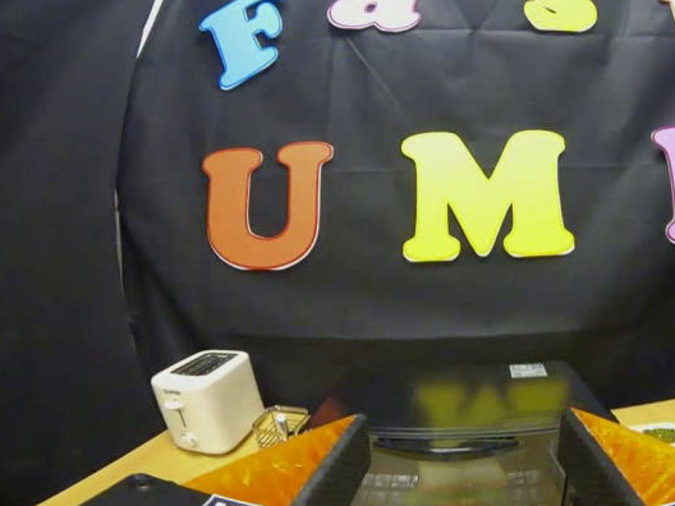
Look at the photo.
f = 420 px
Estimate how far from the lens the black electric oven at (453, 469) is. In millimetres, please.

Estimated at 362 mm.

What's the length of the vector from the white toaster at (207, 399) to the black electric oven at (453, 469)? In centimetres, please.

Around 39.9 cm, point to point.

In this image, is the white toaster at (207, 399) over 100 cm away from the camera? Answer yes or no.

No

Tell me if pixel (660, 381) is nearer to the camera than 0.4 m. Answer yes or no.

No

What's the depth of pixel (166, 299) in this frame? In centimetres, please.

Approximately 93.8 cm.

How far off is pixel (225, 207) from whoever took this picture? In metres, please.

Depth: 0.888 m.

